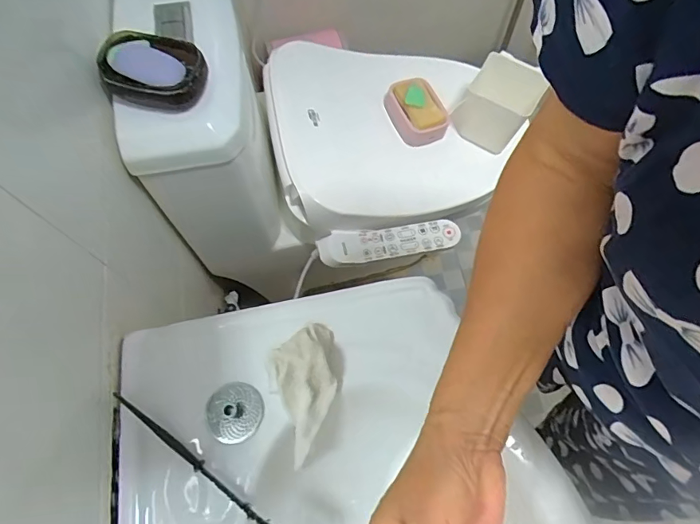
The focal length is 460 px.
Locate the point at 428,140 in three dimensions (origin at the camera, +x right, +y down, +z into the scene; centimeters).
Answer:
(14.6, -22.7, 85.5)

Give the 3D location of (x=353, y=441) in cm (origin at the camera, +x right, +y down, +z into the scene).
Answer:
(0.4, 19.2, 49.0)

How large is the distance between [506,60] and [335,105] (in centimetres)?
37.0

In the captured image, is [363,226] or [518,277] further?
[363,226]

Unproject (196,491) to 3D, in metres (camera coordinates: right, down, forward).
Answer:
(-0.143, 0.214, 0.427)

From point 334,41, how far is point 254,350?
953 mm

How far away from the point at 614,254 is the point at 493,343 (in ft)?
0.31

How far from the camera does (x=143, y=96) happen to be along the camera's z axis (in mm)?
517

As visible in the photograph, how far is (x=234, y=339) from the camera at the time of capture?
47.7cm

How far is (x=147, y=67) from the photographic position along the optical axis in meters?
0.53

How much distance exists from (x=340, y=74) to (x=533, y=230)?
752 mm

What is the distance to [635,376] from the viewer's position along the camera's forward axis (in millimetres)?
286

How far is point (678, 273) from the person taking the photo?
19.1 cm

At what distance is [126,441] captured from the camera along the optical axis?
0.43 metres

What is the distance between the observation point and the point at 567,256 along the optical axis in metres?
0.30

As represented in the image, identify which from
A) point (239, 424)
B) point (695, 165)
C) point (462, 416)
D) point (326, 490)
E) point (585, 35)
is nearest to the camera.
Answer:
point (695, 165)

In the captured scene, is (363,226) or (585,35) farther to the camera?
(363,226)

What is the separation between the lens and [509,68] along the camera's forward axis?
78.2 cm

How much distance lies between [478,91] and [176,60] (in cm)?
48.4

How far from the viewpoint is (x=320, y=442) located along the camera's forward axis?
47.8 cm

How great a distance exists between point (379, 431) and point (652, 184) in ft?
1.23

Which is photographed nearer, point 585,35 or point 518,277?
point 585,35

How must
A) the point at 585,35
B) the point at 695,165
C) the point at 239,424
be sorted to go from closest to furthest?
the point at 695,165, the point at 585,35, the point at 239,424
